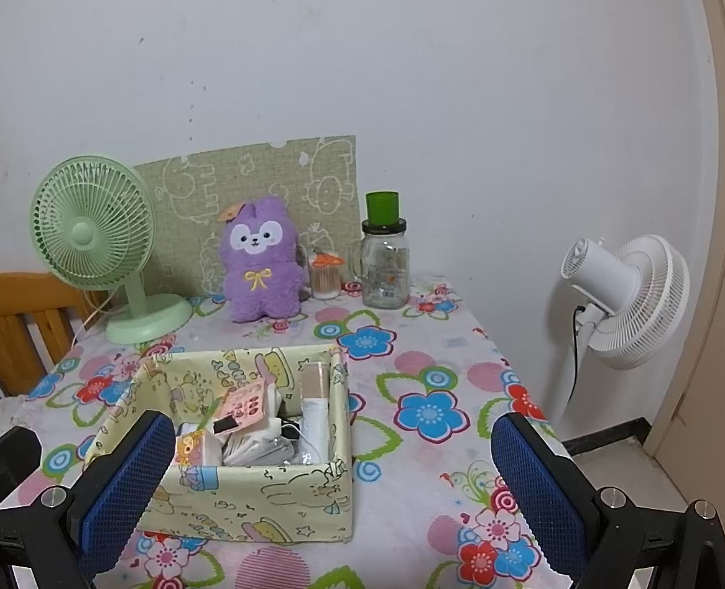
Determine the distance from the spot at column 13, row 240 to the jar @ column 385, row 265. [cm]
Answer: It's about 84.4 cm.
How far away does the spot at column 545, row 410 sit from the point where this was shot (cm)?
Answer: Roughly 96.2 cm.
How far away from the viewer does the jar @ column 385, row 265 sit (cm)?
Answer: Somewhere near 60.2 cm.
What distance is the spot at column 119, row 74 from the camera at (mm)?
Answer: 532 mm from the camera.
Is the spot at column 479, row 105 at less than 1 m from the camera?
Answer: Yes.
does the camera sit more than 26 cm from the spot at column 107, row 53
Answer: Yes.
